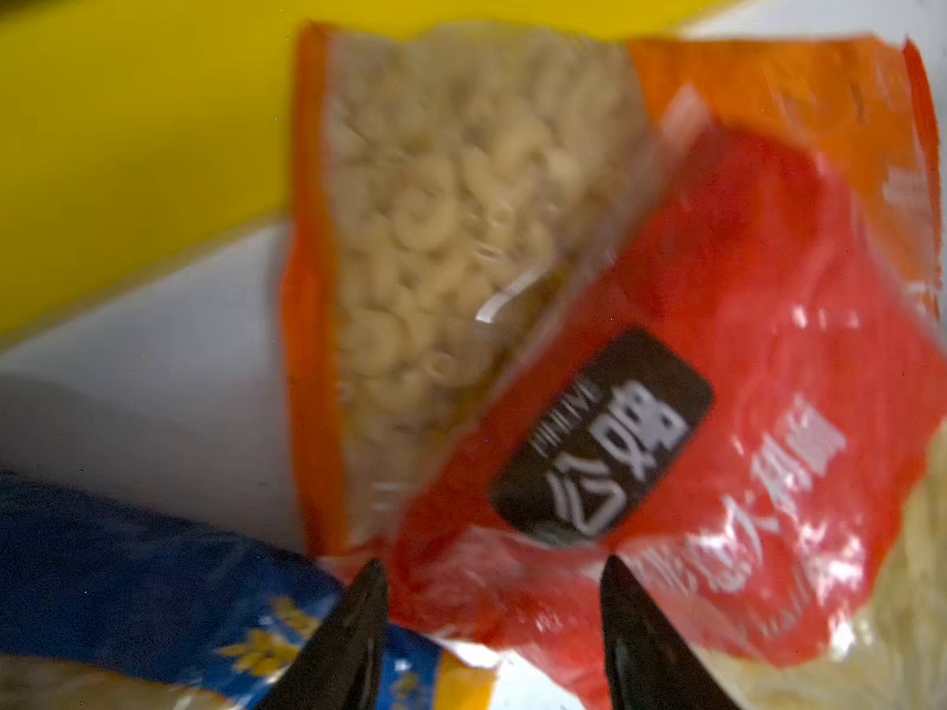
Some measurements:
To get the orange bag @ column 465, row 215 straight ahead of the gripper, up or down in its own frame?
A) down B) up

B)

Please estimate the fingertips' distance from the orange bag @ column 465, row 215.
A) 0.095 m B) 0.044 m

A)

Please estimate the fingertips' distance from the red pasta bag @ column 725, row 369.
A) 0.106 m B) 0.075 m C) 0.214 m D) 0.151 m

B)

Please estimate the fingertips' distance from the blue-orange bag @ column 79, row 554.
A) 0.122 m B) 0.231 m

A)

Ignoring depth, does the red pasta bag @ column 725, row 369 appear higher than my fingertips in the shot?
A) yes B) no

A)

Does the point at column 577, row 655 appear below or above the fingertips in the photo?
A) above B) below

B)

